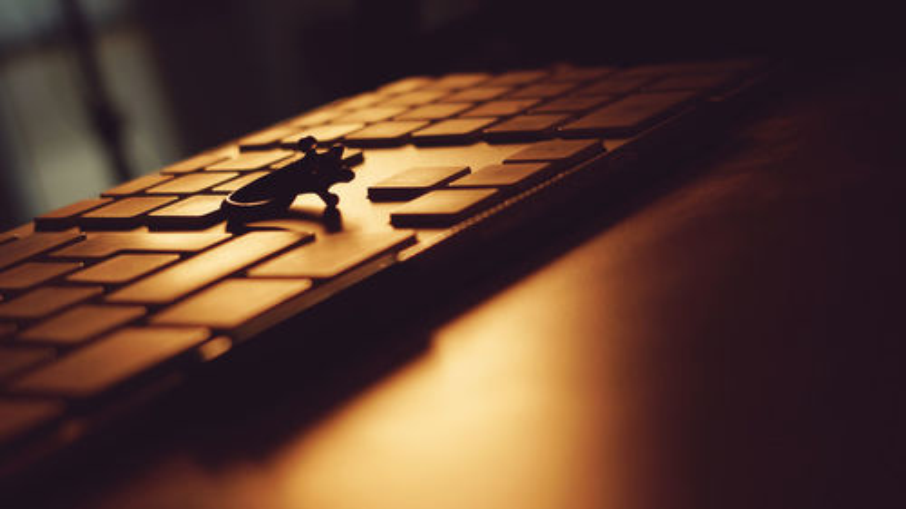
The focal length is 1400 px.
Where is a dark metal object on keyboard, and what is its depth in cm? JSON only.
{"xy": [290, 185], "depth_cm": 22.6}
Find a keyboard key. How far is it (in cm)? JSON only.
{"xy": [207, 268], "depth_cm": 20.1}
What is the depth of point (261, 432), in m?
0.167
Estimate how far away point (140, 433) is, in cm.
16.5
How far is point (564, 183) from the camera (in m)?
0.223
